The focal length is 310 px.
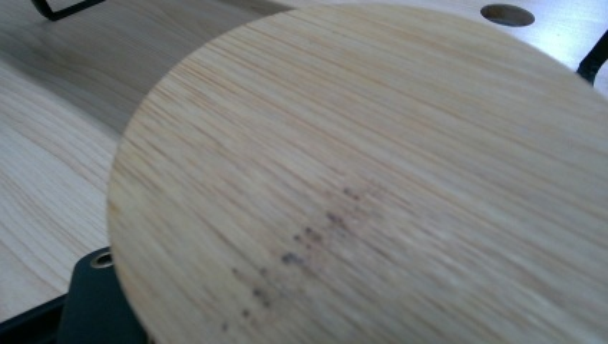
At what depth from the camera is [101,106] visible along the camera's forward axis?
214 millimetres

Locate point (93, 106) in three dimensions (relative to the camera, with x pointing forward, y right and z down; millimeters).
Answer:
(214, -145, -45)

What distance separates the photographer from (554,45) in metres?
0.28

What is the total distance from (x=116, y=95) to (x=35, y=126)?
2.07 inches

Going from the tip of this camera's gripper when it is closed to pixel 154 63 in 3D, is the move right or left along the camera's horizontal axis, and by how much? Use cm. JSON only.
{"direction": "left", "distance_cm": 13.0}

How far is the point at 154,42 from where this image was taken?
273mm

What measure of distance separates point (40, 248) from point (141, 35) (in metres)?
0.21

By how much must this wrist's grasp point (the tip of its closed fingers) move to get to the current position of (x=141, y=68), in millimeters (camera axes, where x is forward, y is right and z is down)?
(134, -138, -89)

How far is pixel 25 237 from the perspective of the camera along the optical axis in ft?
0.49

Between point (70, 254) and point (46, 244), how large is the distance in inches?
0.59

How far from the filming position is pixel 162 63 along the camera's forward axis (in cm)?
25.0

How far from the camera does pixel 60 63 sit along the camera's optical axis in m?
0.25

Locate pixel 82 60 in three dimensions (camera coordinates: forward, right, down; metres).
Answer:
(0.253, -0.181, -0.091)

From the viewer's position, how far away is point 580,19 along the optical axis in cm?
30.6

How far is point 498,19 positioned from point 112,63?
1.184ft

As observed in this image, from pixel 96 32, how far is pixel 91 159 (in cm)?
17.4

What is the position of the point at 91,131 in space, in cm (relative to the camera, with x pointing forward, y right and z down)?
(19.8, -13.6, -2.6)

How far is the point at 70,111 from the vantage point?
0.21 meters

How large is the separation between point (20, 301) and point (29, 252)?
0.02 metres

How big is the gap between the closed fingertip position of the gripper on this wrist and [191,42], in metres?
0.23

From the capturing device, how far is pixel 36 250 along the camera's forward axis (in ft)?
0.48
